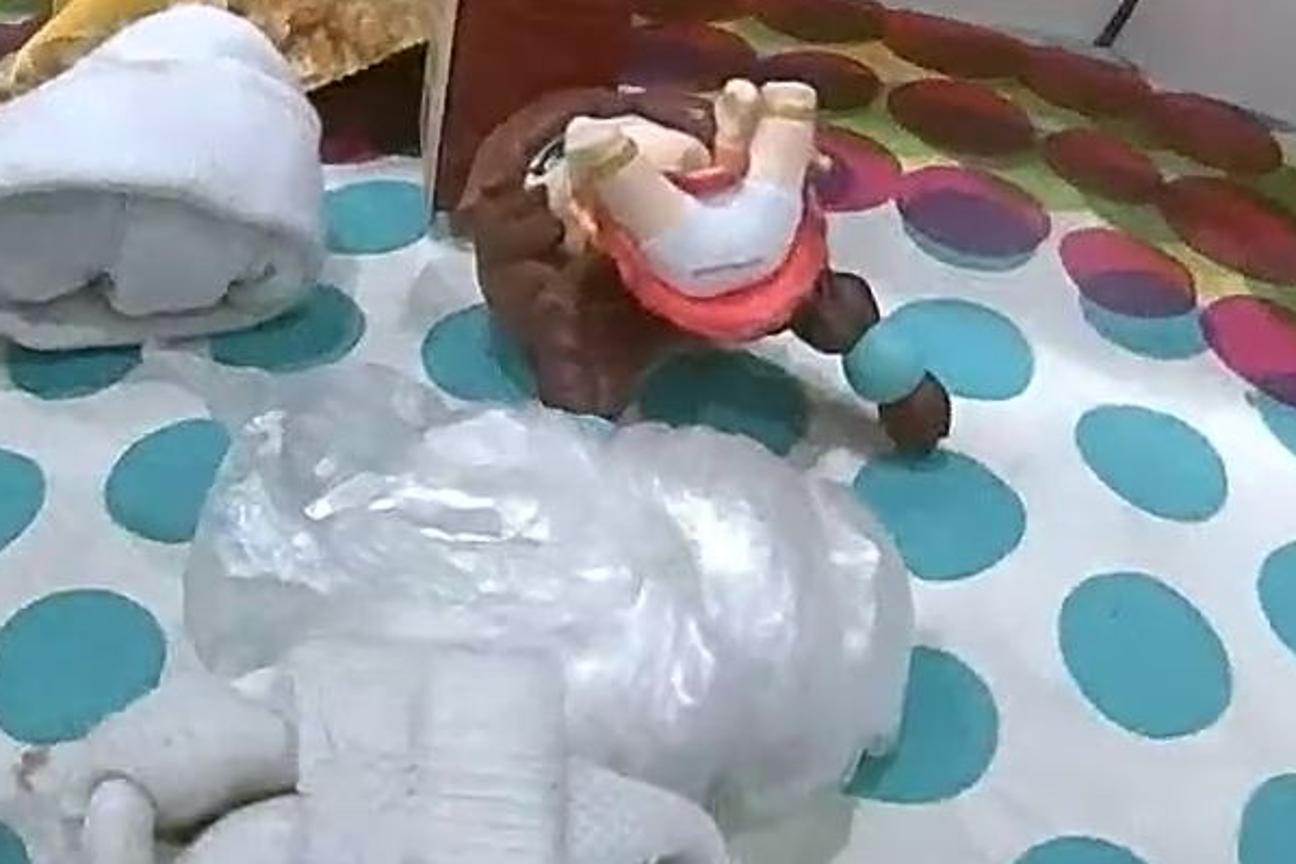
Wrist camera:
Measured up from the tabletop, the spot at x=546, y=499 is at 37 millimeters.
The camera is 127 millimeters above the tabletop.
